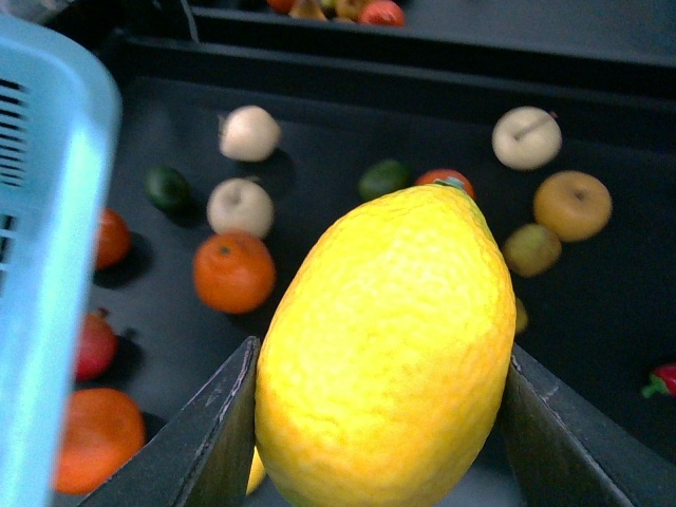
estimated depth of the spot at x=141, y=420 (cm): 44
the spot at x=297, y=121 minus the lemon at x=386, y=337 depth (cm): 62
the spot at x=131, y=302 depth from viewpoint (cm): 54
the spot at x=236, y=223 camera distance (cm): 52
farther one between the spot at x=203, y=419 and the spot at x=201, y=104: spot at x=201, y=104
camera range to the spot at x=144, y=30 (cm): 75
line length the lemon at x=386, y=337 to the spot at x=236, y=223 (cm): 47
